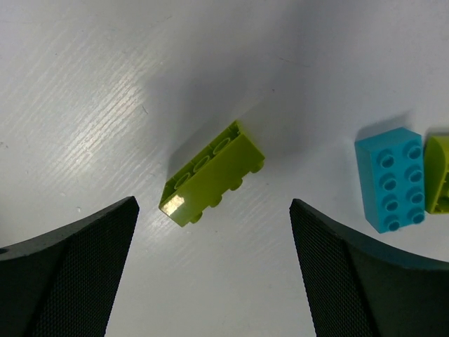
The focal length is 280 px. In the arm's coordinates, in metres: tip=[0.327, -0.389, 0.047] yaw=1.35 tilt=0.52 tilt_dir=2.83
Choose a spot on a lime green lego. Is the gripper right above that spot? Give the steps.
Lime green lego: pixel (215, 171)
Going straight down, the gripper lands at: (212, 202)
Error right in the image ≈ 0.001 m
Error up in the image ≈ 0.019 m
Image right, in the arm's axes = (cos(yaw), sin(yaw)) = (cos(1.35), sin(1.35)) = (0.219, 0.976)
Image up, in the arm's axes = (-sin(yaw), cos(yaw)) = (-0.976, 0.219)
Move = error right * image right + error up * image up = 0.001 * (0.219, 0.976) + 0.019 * (-0.976, 0.219) = (-0.018, 0.005) m
New position = tip + move = (0.327, -0.389) + (-0.018, 0.005) = (0.309, -0.384) m
Distance to move = sqrt((-0.018)^2 + 0.005^2) = 0.019 m
Lined up (within 0.02 m)? 0.019 < 0.02, so yes
